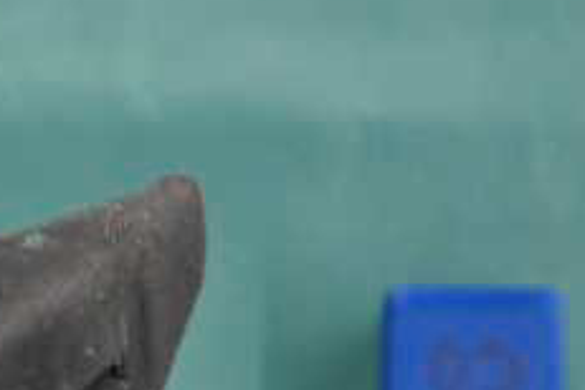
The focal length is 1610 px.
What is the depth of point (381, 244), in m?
0.398
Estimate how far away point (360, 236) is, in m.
0.398
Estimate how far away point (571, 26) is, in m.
0.411
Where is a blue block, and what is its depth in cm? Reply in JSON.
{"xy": [477, 376], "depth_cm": 34.8}
